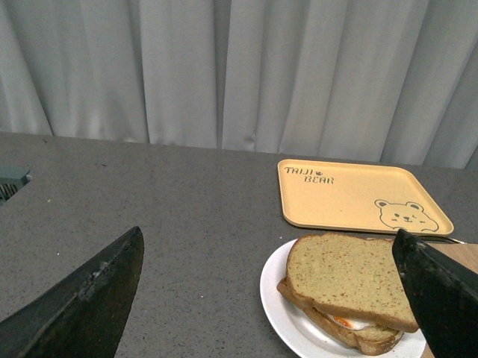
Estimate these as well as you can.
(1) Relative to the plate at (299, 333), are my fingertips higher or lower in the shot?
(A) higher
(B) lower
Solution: (A) higher
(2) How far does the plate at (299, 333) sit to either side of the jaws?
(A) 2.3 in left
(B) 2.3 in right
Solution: (B) 2.3 in right
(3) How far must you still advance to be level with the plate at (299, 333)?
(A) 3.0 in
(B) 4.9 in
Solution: (B) 4.9 in
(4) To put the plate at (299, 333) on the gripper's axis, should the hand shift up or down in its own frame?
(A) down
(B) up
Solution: (A) down
